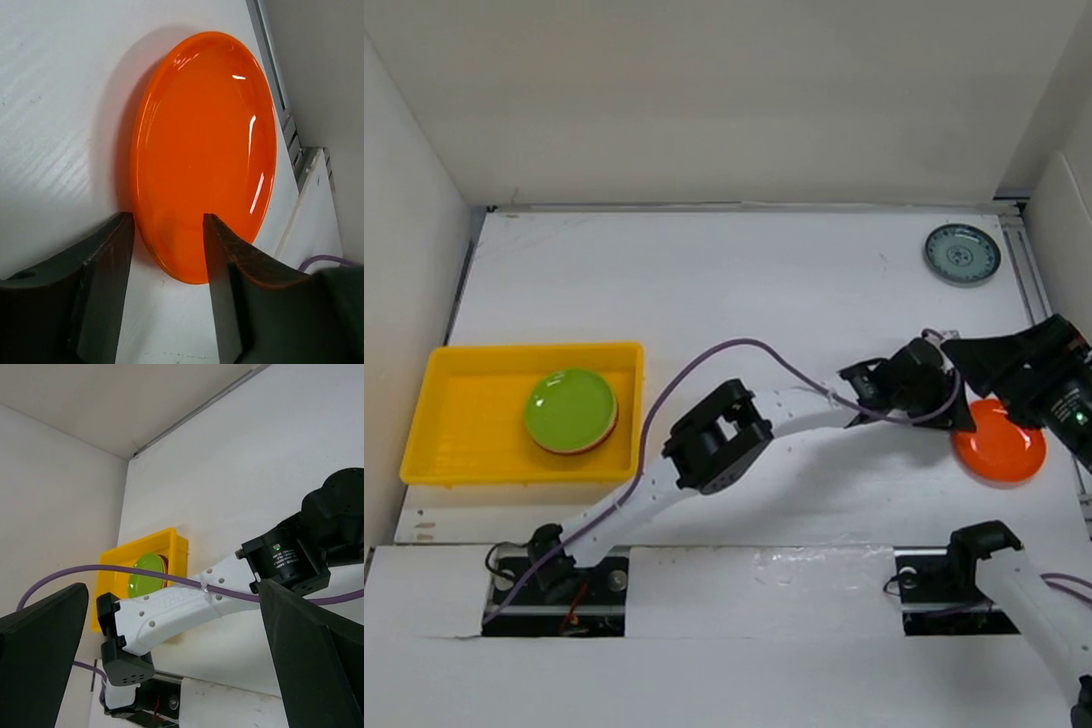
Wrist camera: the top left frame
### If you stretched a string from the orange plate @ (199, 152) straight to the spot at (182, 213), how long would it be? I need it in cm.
about 3.8 centimeters

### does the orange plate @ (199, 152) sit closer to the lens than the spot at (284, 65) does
yes

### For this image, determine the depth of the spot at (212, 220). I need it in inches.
about 5.0 inches

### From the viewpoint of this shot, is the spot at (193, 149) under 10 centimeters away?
no

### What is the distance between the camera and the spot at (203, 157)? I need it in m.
about 0.186 meters

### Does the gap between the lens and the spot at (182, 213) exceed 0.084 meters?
yes

